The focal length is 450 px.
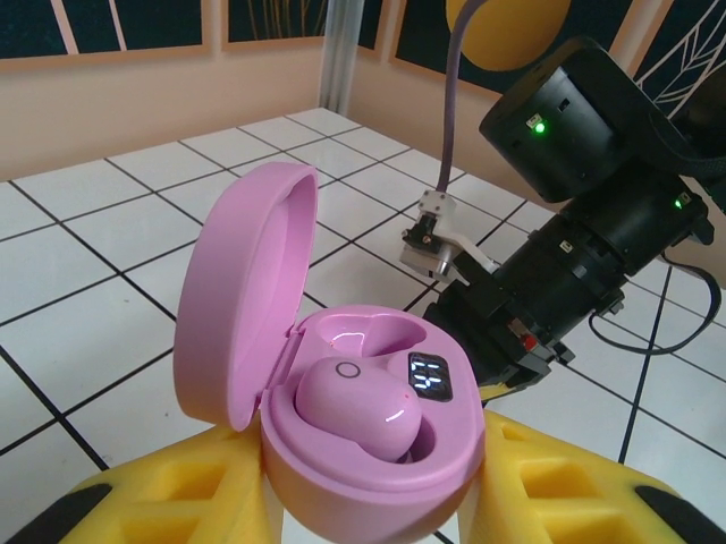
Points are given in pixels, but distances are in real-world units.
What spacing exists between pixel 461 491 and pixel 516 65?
0.700m

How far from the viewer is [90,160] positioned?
0.529m

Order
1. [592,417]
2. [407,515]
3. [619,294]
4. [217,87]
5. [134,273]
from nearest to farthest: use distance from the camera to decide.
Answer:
[407,515], [619,294], [592,417], [134,273], [217,87]

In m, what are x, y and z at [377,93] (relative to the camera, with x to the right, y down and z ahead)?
(0.029, -0.320, 0.789)

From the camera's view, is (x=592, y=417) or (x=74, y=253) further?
(x=74, y=253)

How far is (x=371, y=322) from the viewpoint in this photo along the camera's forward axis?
4.24 inches

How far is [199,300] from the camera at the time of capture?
5.6 centimetres

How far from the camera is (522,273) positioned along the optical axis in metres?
0.261

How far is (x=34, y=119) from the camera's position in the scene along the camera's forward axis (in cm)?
46.1

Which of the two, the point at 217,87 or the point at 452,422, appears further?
the point at 217,87

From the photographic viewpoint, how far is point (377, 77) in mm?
777

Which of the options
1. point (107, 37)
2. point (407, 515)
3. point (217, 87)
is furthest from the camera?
point (217, 87)

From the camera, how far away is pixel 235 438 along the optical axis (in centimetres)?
7.4

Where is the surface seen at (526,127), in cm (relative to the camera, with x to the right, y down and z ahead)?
(8.4, -7.4, 22.5)

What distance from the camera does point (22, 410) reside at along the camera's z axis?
0.898 feet

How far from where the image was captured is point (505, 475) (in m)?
0.065

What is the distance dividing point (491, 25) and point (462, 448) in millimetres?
712

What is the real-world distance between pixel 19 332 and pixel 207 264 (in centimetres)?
34.7

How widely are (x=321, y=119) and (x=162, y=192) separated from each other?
348 mm

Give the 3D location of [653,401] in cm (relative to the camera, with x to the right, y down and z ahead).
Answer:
(24.8, 10.8, 37.6)

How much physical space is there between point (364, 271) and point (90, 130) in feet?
1.185

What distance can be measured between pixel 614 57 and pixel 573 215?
45.5cm

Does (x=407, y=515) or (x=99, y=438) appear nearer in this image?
(x=407, y=515)
